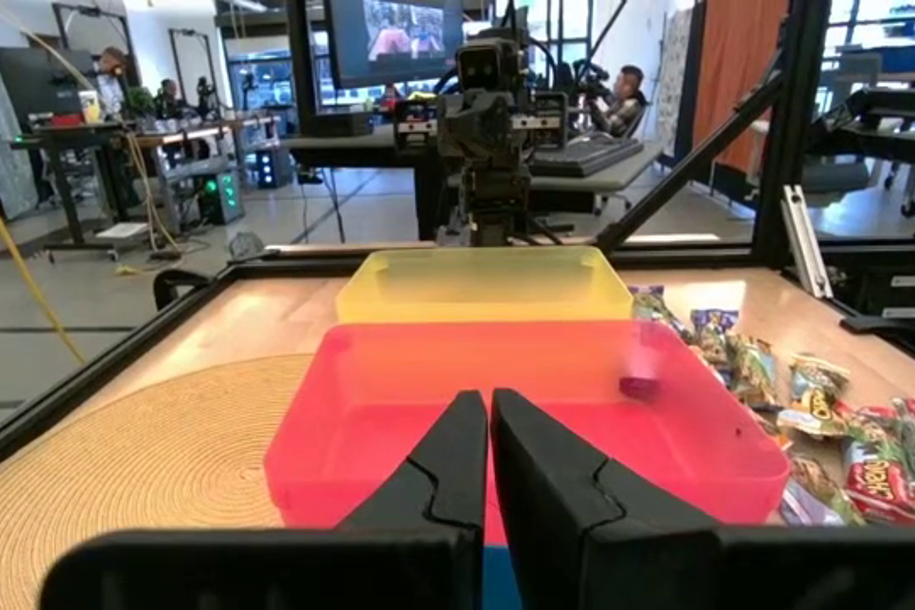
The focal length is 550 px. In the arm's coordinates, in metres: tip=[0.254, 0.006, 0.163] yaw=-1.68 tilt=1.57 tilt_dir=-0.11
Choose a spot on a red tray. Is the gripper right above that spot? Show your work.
Red tray: pixel (597, 427)
Where the gripper would land: below the image
Offset right in the image ≈ 0.103 m
Offset up in the image ≈ 0.251 m
Image right, in the arm's axes = (cos(yaw), sin(yaw)) = (cos(-1.68), sin(-1.68)) = (-0.109, -0.994)
Image up, in the arm's axes = (-sin(yaw), cos(yaw)) = (0.994, -0.109)
Move = offset right × image right + offset up × image up = 0.103 × (-0.109, -0.994) + 0.251 × (0.994, -0.109) = (0.238, -0.130) m
Goal = tip + move = (0.254, 0.006) + (0.238, -0.130) = (0.492, -0.124) m
Length of the move = √(0.238² + (-0.130)²) = 0.271 m
Lined up (within 0.02 m)? 0.271 ≥ 0.02, so no
